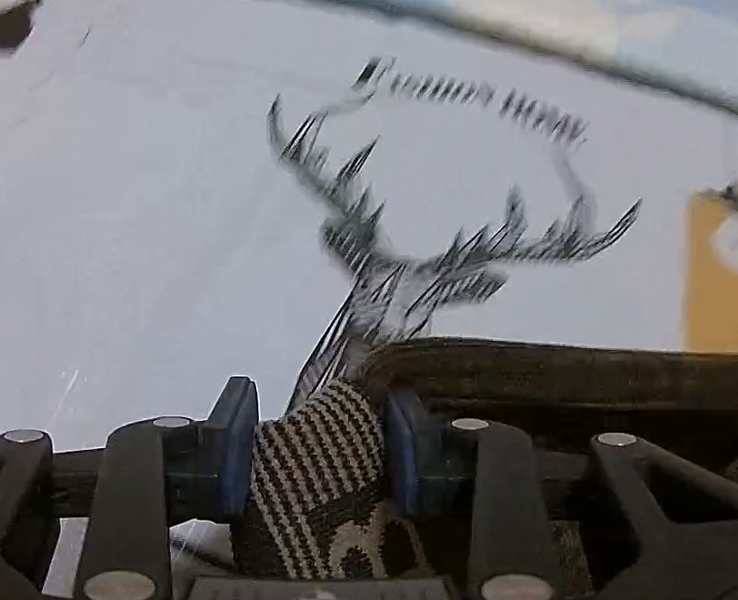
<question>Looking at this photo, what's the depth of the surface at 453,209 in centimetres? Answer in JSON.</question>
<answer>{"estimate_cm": 29.2}</answer>
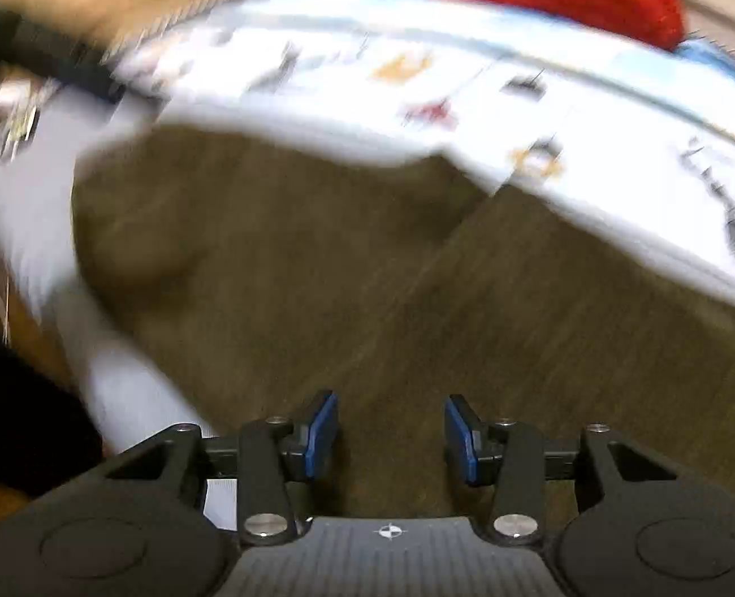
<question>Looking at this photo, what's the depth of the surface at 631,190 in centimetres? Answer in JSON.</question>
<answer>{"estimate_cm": 34.7}</answer>
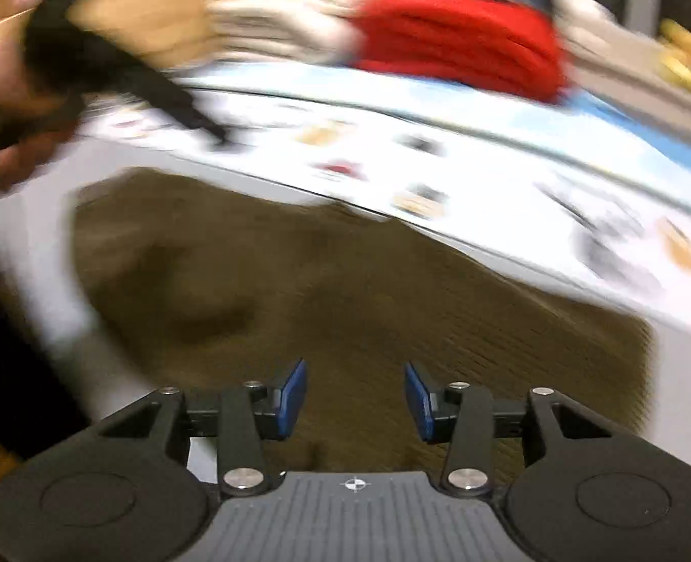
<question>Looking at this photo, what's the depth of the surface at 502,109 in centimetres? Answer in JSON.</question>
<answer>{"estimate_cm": 72.2}</answer>
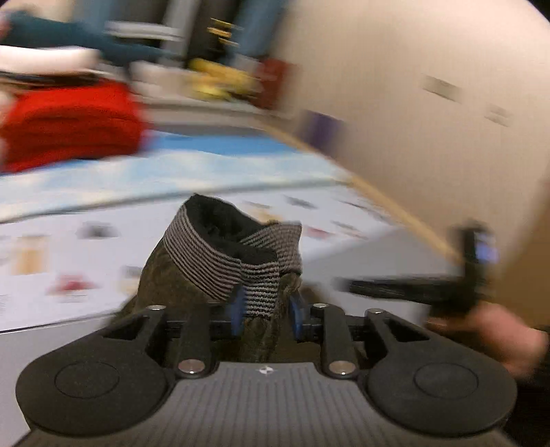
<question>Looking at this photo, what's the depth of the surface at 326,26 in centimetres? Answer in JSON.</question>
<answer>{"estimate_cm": 135.5}</answer>
